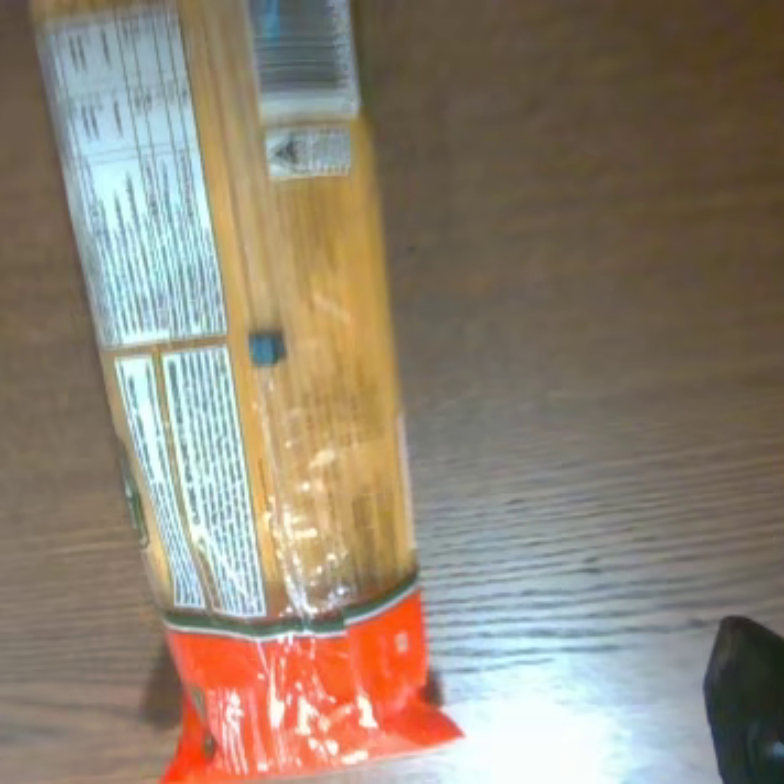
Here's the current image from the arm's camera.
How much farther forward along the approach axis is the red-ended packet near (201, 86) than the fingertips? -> 4.9 inches from the fingertips.
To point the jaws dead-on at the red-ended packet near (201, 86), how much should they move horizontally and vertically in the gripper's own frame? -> It's 1.5 inches to the left and 2.6 inches up.
